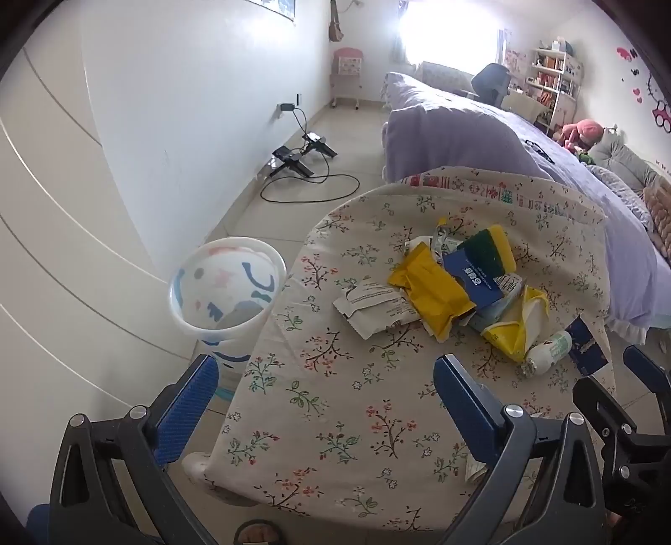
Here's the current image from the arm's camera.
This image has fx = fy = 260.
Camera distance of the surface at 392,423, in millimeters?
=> 228 millimeters
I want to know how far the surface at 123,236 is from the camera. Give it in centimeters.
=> 33.8 centimeters
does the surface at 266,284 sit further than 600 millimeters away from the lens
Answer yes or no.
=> No
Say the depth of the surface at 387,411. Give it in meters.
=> 0.237 meters
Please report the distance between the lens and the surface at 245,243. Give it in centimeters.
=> 42.4 centimeters
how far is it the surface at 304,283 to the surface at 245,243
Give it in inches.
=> 6.1 inches
